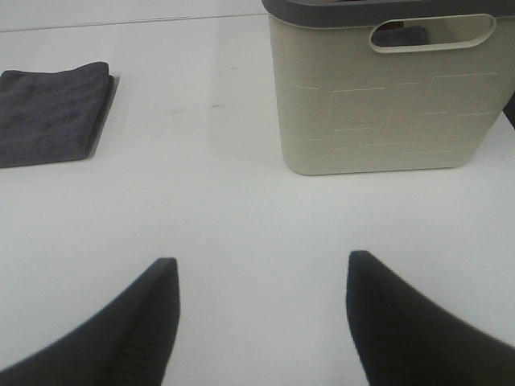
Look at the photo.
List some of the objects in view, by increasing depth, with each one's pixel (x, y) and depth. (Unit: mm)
1. beige plastic bin: [348, 103]; 364 mm
2. dark gray folded cloth: [45, 117]; 511 mm

